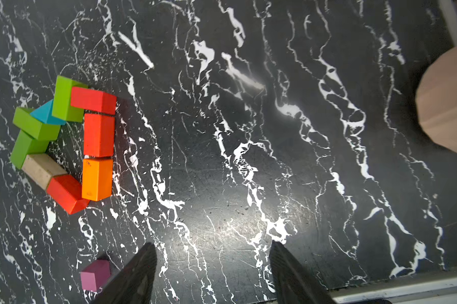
* **sideways move to the teal triangle:** left by 28.1 cm
* **the purple cube z distance from camera:** 27.9 cm
* **wrist-cam end effector alignment to the purple cube:** left by 19.4 cm, down by 20.1 cm
* **the beige wooden brick depth along approach from the jaw tips:** 18.1 cm
